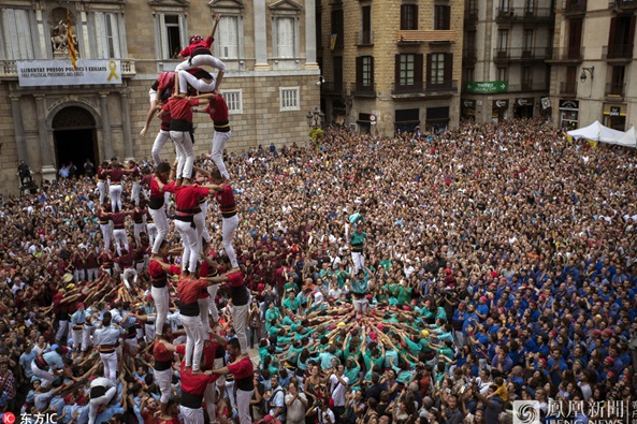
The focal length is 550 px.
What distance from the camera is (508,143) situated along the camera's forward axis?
32368 mm

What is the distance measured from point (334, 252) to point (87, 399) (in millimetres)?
9595

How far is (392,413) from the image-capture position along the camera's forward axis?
10.3 meters

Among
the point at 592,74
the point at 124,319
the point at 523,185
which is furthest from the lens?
the point at 592,74

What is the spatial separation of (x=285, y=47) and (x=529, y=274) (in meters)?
25.6

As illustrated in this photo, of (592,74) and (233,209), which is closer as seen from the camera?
(233,209)

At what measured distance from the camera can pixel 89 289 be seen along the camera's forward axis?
1578cm

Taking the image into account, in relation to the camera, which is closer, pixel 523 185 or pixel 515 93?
pixel 523 185

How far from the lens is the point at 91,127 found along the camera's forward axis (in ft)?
104

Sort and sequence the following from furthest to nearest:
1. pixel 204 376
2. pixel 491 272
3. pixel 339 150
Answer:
pixel 339 150, pixel 491 272, pixel 204 376

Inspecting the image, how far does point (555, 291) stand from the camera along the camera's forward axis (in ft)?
48.5

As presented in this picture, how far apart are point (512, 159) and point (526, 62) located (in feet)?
71.7

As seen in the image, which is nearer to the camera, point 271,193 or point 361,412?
point 361,412

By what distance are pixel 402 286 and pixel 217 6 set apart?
24.7 metres

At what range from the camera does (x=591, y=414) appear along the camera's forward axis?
31.7ft

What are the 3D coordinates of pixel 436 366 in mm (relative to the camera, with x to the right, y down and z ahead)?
(2610, 3417, 12064)

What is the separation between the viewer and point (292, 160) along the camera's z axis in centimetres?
3079

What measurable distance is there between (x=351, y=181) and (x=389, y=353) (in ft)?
48.8

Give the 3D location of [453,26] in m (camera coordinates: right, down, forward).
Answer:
(10.44, -14.34, 42.16)

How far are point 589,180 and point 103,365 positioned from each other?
2139 centimetres

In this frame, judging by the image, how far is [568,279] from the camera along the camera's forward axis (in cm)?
1464

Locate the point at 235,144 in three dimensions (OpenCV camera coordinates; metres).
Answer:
(-5.44, -4.45, 35.92)

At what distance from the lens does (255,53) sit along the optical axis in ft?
115
